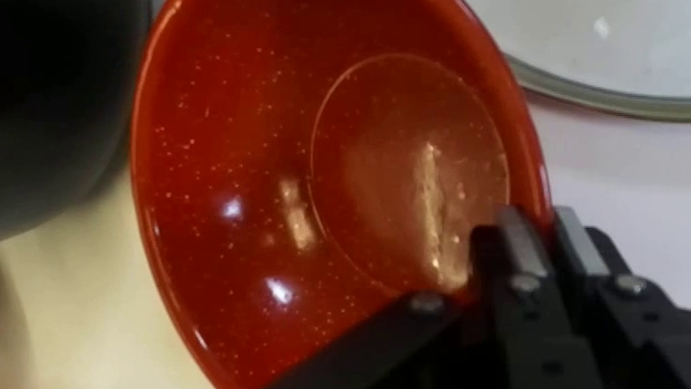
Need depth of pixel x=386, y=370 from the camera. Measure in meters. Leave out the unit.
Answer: 0.102
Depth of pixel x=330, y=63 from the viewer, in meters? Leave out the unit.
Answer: 0.240
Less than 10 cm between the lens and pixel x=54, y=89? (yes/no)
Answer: No
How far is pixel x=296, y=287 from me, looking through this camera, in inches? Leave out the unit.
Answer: 10.5
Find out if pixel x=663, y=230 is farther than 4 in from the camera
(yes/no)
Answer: Yes
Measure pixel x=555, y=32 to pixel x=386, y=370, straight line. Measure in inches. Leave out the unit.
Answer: 5.6
